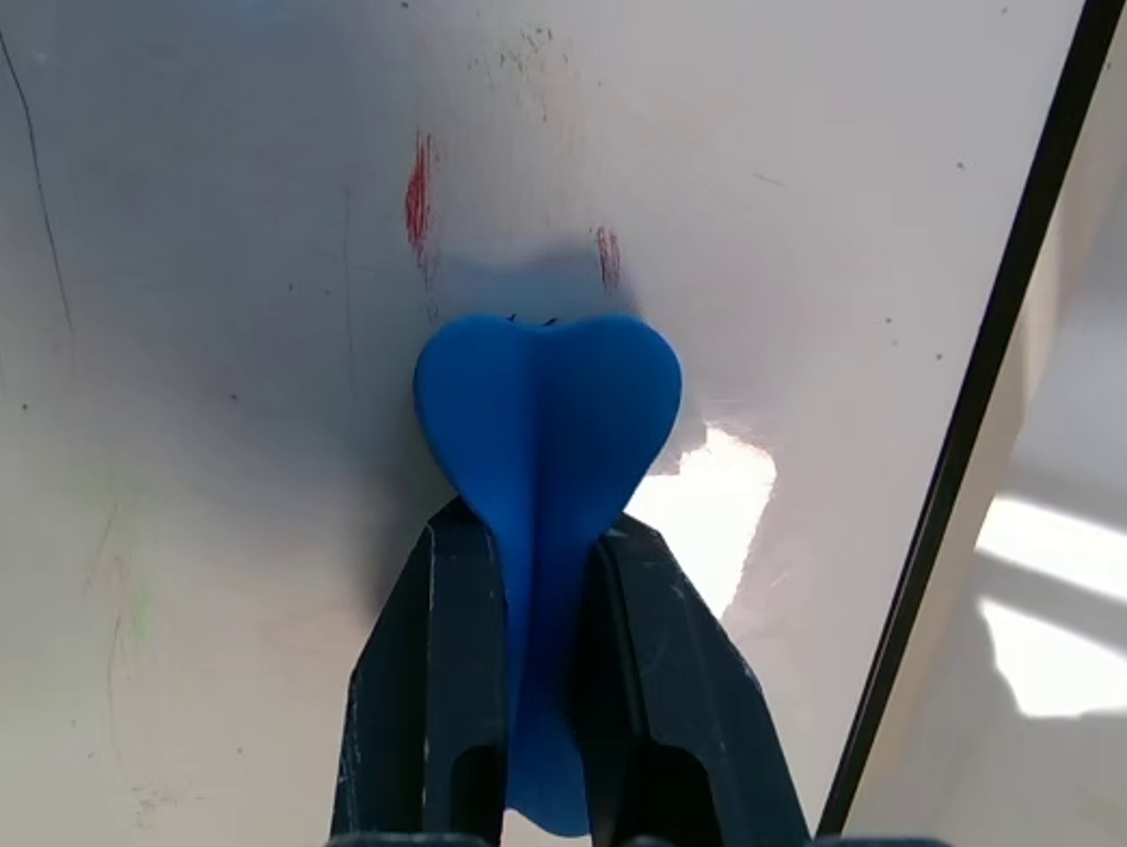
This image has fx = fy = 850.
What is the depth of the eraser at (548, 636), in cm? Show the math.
True size ≈ 6.7 cm
Opposite edges: (548, 325), (548, 828)
Size in pixels = 828 - 325 = 503 px
Distance = focal length * true size / size in pixels = 850 * 6.7 / 503 = 11.3 cm
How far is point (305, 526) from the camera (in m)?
0.139
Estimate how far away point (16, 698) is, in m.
0.143
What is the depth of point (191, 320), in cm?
12.1
